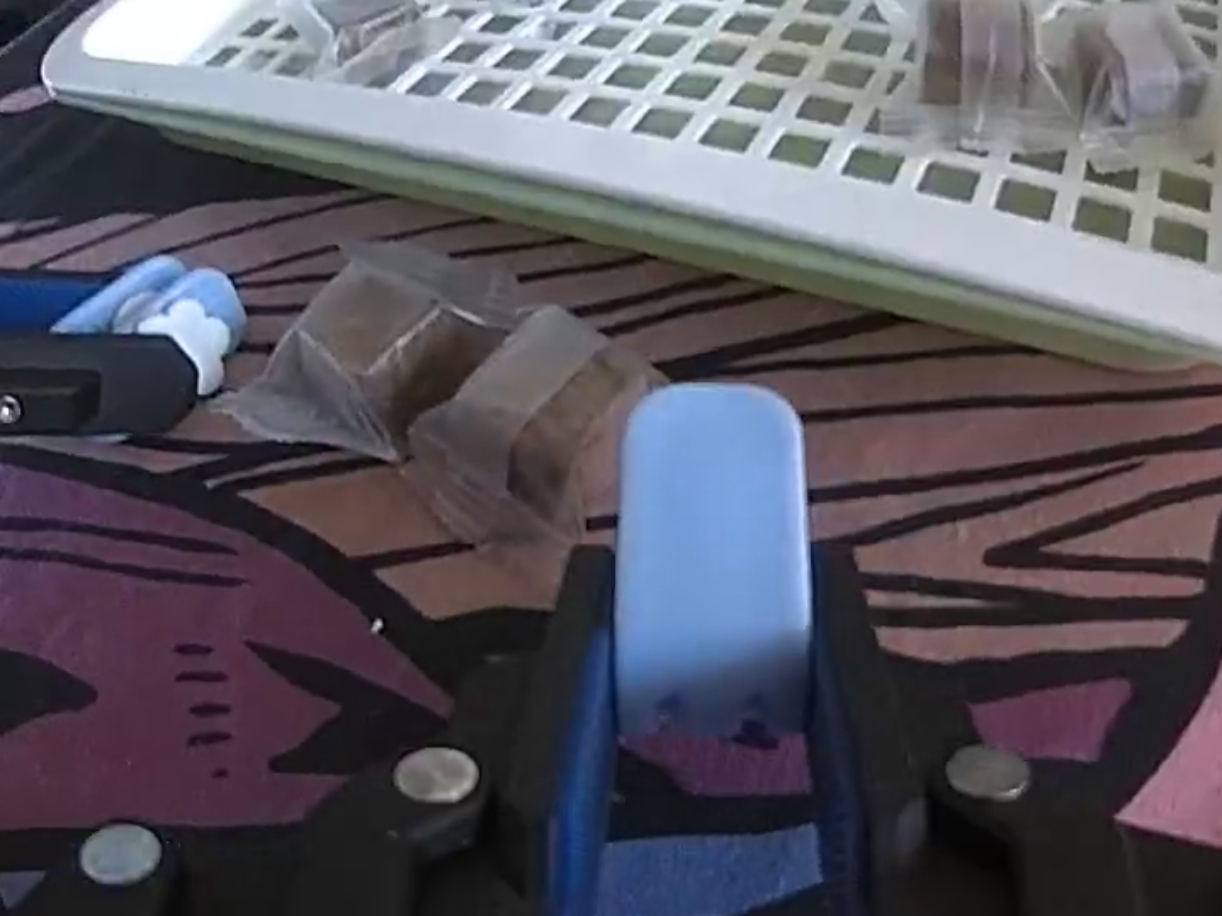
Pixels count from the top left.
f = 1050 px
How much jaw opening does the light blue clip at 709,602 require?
2.0 centimeters
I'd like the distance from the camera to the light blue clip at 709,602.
10.5 centimeters
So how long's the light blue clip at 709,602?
3.9 centimeters
